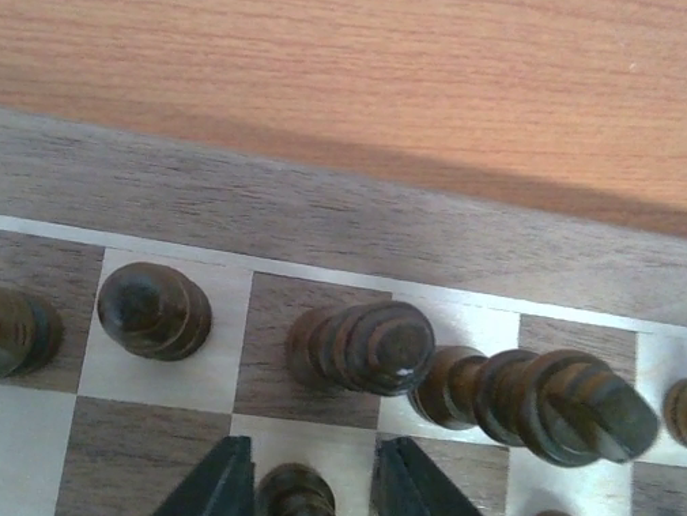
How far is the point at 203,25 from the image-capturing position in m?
0.14

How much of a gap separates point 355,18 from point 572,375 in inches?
4.83

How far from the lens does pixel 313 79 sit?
0.490ft

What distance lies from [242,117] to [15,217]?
0.206ft

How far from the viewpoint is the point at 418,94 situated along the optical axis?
0.16 m

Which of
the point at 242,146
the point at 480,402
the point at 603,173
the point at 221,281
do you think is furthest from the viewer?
the point at 603,173

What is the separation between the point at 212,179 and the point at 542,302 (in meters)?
0.08

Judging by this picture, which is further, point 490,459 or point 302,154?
point 302,154

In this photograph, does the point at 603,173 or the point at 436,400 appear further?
the point at 603,173

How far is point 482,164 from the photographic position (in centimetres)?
15.6

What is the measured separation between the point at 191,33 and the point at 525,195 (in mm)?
104

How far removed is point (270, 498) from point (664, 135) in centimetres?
16.0

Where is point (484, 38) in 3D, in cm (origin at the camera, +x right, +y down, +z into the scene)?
(4.2, -6.5, 16.4)

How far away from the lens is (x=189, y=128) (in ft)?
0.46

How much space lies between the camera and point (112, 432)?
0.10 m

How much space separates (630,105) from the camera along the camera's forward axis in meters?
0.17

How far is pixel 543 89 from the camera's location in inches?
6.52

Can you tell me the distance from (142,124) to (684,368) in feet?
0.48

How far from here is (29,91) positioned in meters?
0.13

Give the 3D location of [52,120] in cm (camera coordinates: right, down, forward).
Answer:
(-6.1, -2.9, 10.8)

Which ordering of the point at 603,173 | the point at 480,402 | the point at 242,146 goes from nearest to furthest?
the point at 480,402 → the point at 242,146 → the point at 603,173

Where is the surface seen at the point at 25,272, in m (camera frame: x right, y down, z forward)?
(-0.063, 0.003, 0.101)

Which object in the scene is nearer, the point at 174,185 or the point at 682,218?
the point at 174,185
